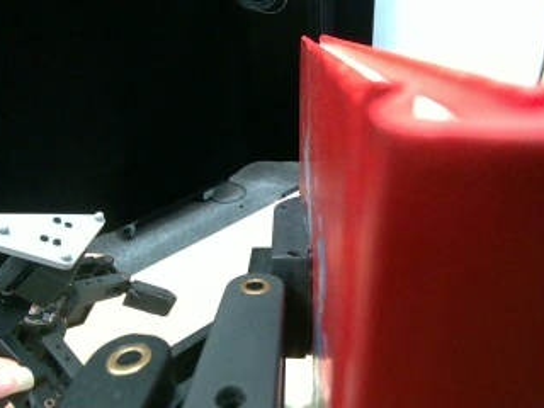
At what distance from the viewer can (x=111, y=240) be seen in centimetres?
164.5

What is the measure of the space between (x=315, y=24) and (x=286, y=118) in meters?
0.43

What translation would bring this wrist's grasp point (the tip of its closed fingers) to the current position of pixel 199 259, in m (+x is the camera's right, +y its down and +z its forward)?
(-0.104, 0.062, 0.352)

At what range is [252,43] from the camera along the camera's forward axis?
1535mm

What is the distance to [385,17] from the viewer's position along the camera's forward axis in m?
1.51

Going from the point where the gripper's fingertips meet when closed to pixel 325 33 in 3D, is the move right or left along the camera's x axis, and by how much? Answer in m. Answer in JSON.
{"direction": "right", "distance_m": 0.192}

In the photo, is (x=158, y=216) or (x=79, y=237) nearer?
(x=79, y=237)

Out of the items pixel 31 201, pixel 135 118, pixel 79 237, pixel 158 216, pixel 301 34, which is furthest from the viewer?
pixel 158 216

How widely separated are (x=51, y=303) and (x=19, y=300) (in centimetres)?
1.8

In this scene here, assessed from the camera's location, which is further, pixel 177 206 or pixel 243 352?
pixel 177 206

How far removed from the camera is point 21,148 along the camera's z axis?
3.713ft

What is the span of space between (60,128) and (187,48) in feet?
1.70

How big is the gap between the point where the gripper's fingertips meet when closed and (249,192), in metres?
1.78

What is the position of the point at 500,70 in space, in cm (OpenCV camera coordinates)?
(81.0, -47.3, 125.3)

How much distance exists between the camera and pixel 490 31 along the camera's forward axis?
1.23 meters

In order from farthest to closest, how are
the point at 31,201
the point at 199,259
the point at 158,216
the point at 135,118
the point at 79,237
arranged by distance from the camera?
the point at 158,216
the point at 135,118
the point at 31,201
the point at 199,259
the point at 79,237

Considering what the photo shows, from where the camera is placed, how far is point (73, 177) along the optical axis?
4.166 feet

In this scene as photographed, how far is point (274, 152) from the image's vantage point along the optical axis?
1843mm

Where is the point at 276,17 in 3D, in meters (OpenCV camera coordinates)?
(0.019, -0.737, 1.457)

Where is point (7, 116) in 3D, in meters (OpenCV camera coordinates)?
(-0.744, -0.248, 1.079)

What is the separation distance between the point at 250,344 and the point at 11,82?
1271mm

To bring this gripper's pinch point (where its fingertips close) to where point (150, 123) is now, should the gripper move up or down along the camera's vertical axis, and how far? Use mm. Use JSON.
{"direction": "up", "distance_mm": 304}

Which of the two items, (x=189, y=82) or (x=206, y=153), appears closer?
(x=189, y=82)

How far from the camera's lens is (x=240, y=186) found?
6.430ft

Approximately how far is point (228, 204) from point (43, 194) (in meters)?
0.79

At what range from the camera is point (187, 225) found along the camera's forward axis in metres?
1.69

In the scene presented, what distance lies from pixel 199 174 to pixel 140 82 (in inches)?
18.60
